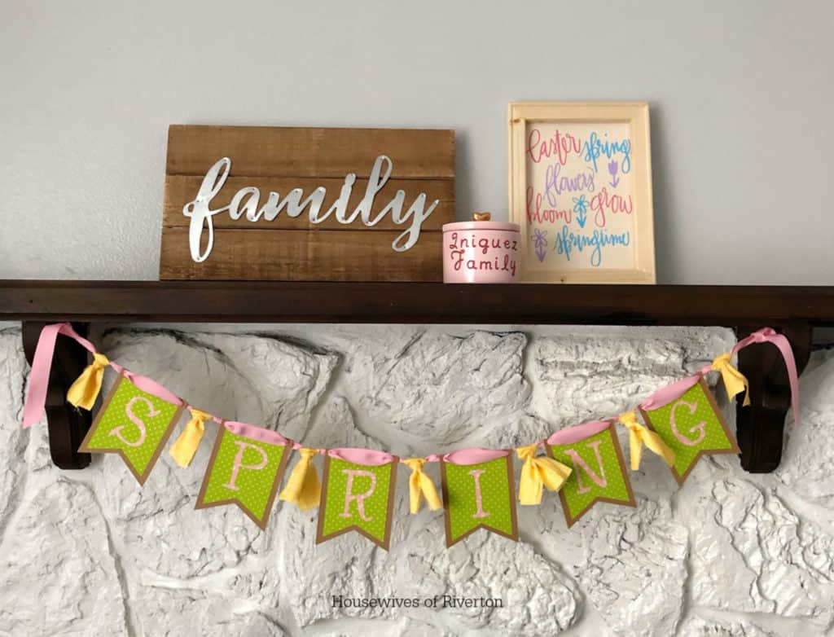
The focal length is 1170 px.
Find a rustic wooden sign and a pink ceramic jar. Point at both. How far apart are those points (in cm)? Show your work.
Rustic wooden sign: at (307, 203), depth ≈ 202.9 cm
Pink ceramic jar: at (481, 252), depth ≈ 191.0 cm
Gap in the image plane ≈ 31.1 cm
Depth gap = 202.9 − 191.0 = 11.9 cm
Total distance = √(gap in the image plane² + depth gap²) = √(31.1² + 11.9²) = 33.3 cm
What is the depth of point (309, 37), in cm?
209.2
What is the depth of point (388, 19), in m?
2.099
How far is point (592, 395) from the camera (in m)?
2.043
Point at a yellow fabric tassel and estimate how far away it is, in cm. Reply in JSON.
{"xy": [304, 482], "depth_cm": 189.9}
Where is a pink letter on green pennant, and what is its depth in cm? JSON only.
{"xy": [132, 427], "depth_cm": 189.3}
